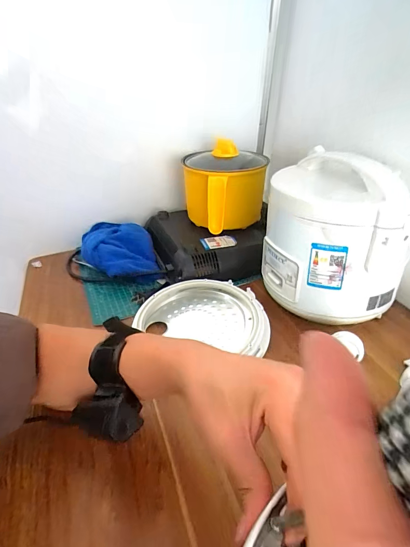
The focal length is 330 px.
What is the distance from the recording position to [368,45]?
726mm

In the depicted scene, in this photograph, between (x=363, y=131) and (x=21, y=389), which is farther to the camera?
(x=363, y=131)

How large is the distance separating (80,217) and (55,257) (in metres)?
0.159

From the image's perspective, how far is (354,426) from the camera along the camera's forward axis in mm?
77

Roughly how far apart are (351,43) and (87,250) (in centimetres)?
70.9

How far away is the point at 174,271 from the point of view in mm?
599

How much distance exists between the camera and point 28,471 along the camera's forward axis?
33.2 centimetres

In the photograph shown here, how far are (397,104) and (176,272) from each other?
747 millimetres

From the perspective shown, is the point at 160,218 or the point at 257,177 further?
the point at 160,218

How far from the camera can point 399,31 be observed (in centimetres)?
71.2

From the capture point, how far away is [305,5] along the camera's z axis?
1.864 feet

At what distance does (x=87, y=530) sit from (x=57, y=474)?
6.4 cm

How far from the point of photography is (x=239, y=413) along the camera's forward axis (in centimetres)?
20.9

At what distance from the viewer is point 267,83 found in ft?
2.323

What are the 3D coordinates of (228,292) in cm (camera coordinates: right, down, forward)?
(3.8, 3.2, 53.8)

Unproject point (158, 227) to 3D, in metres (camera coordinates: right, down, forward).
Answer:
(-0.099, -0.098, 0.705)

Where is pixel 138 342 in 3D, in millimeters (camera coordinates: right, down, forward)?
(-62, 64, 307)

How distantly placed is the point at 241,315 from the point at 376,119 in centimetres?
71.8

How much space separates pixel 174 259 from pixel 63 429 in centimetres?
32.8

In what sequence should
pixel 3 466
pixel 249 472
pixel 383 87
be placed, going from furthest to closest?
pixel 383 87 > pixel 3 466 > pixel 249 472

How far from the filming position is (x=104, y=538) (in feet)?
0.933

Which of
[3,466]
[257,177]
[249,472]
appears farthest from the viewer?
[257,177]

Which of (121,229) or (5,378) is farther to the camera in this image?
(121,229)
